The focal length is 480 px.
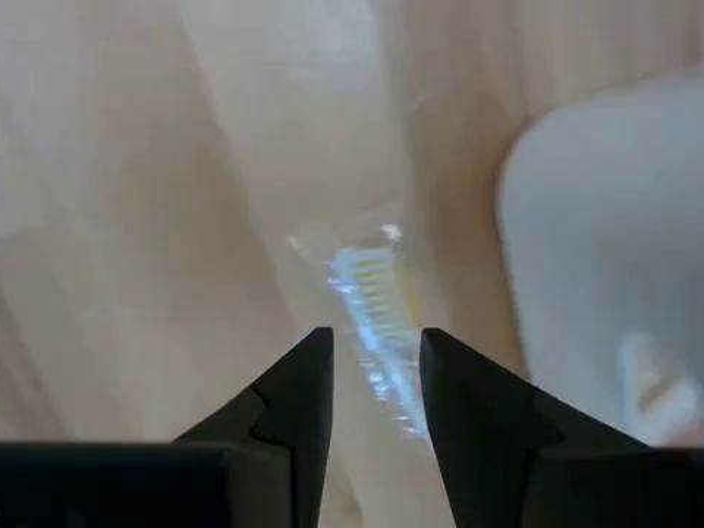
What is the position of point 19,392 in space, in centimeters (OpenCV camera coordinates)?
(-8.9, 3.4, 12.3)

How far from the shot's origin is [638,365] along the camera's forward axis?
0.15 meters

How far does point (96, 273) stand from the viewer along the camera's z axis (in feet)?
0.39

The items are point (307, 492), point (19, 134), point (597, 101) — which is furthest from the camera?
point (597, 101)

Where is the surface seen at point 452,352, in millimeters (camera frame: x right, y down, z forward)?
(19, 17, 91)

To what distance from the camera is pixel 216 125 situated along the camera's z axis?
4.57 inches

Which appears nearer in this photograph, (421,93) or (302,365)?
(302,365)

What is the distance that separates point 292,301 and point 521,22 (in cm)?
9.6

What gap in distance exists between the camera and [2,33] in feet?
0.33

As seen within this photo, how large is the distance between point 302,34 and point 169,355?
0.09 m

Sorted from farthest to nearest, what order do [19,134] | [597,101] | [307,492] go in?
[597,101] → [19,134] → [307,492]

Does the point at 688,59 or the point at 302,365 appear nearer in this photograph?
the point at 302,365

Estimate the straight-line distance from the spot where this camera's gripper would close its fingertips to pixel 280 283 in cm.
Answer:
3.6

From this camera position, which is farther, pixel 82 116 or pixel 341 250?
pixel 341 250

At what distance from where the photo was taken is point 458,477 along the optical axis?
83 millimetres

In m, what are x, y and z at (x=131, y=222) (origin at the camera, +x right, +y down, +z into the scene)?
(-0.056, -0.011, 0.118)

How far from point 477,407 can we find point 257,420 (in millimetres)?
33

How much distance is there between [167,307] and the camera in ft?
0.41

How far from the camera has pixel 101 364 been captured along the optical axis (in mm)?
125

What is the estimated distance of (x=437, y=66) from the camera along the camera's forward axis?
0.406ft

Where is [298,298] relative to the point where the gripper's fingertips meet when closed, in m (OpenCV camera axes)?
(-0.021, -0.009, 0.023)

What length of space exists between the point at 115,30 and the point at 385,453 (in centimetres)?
13.9

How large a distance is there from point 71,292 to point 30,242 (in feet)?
0.05

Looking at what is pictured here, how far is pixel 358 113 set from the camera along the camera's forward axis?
123mm

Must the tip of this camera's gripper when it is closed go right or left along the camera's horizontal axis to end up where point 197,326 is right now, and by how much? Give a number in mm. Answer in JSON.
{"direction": "left", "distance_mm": 49}

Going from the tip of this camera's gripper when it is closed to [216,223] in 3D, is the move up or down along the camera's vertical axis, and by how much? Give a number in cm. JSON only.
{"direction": "up", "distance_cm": 3.0}

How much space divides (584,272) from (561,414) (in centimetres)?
8.5
